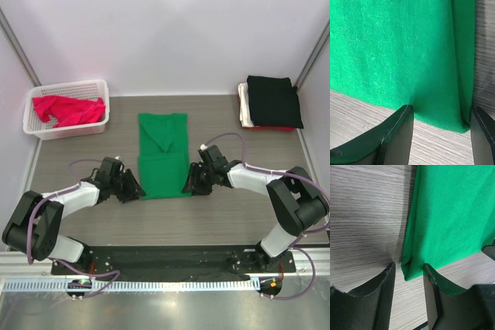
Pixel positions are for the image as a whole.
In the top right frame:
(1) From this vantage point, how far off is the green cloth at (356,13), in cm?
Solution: I'd say 14.9 centimeters.
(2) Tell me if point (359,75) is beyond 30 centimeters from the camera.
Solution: No.
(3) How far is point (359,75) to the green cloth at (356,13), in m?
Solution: Around 0.045 meters.
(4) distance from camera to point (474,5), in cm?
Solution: That's 11.1 centimeters.
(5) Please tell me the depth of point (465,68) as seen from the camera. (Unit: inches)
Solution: Around 5.0 inches.
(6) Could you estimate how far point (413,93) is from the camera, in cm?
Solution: Close to 15.2 centimeters.
